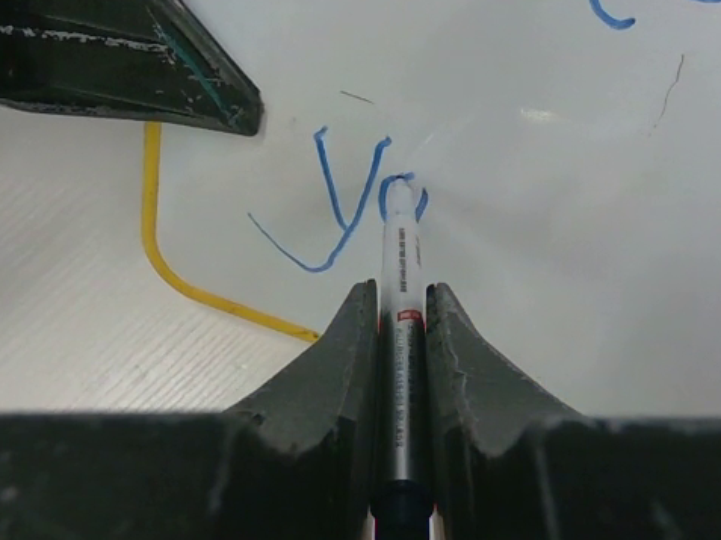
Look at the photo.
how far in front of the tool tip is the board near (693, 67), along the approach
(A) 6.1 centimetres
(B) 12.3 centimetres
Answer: A
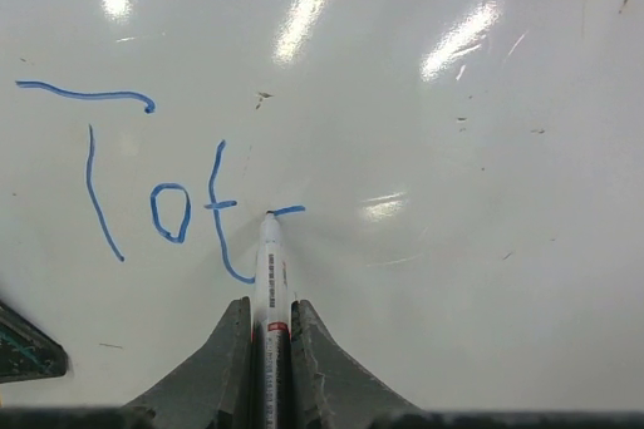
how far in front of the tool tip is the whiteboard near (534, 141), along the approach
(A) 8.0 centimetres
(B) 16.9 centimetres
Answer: A
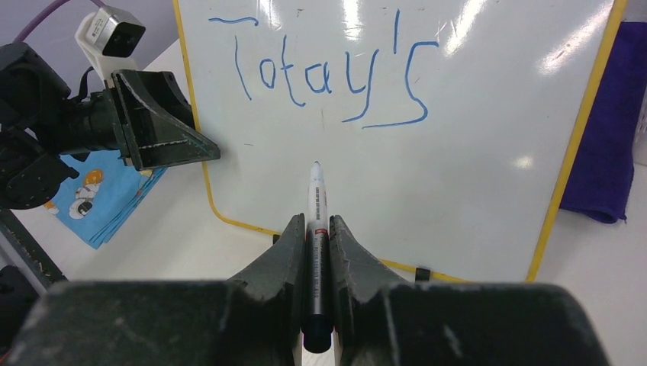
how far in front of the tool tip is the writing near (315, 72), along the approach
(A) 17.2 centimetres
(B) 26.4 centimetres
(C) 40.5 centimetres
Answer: A
